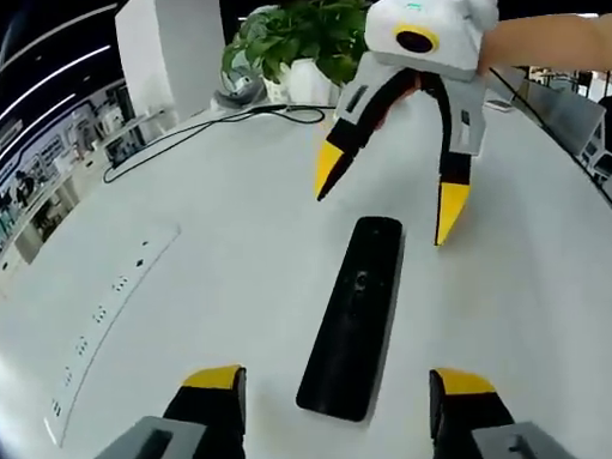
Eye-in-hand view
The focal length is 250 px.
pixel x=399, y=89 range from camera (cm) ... 17.2
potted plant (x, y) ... x=291, y=38
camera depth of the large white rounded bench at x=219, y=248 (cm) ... 23.2
